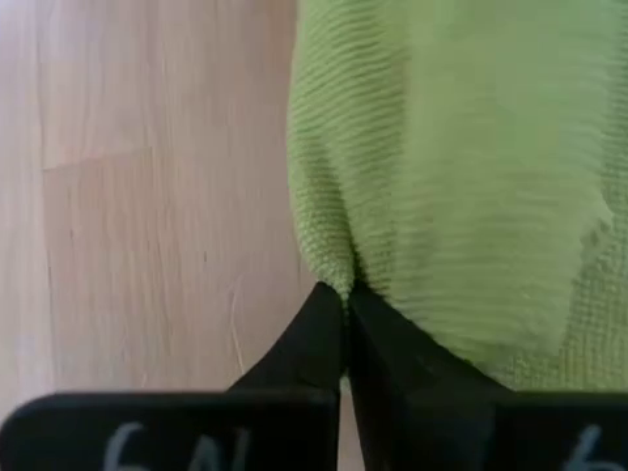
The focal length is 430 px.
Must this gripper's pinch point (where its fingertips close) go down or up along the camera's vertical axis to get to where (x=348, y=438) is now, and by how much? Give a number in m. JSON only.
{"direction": "down", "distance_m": 0.033}

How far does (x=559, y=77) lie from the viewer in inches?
4.11

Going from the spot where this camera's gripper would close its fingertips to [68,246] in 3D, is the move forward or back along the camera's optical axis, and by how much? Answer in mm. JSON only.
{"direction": "forward", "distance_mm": 22}

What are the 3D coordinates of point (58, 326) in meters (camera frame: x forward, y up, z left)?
(0.130, -0.028, 0.080)

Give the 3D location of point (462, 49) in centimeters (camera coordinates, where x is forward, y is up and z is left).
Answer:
(10.9, 4.8, -3.8)

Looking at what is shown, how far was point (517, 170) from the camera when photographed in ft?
0.34

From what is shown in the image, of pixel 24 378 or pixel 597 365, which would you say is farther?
pixel 24 378

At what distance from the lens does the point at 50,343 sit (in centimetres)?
13.0

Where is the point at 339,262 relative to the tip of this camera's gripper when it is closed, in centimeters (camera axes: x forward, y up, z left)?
(0.0, 1.2, 0.2)

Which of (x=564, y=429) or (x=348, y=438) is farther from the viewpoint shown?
(x=348, y=438)

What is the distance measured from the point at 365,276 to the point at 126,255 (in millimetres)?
72

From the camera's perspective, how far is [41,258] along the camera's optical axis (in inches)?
5.23

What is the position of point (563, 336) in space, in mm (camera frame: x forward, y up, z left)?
(103, -25, -60)

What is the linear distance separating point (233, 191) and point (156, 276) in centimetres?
3.4

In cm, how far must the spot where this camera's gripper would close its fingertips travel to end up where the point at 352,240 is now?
1.8

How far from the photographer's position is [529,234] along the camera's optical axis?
0.10m

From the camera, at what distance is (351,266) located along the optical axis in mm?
111

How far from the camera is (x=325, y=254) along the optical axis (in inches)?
4.34

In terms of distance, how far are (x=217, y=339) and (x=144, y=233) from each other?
1.52 inches

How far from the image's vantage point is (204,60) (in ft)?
0.41

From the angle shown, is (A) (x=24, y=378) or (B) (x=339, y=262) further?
(A) (x=24, y=378)

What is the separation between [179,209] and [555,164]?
10.0cm

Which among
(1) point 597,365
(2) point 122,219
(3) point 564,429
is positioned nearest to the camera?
(3) point 564,429

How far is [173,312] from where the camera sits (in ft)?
0.40

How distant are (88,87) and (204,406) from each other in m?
0.13

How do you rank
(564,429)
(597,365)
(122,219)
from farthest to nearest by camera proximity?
(122,219) → (597,365) → (564,429)
